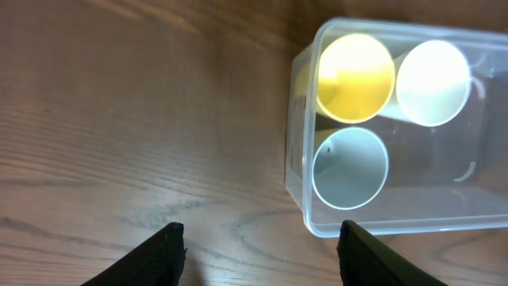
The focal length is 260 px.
Q1. To point the jaws dead-on at the round yellow cup @ (357, 67), how much should they move horizontally and vertically in the gripper's frame?
A1. right 11.0 cm, then up 2.3 cm

Q2. What is the depth value of the round yellow cup @ (357, 67)?
A2. roughly 27.9 cm

Q3. which closer to fingertip, the container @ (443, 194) or the white cup @ (427, 102)
A3. the white cup

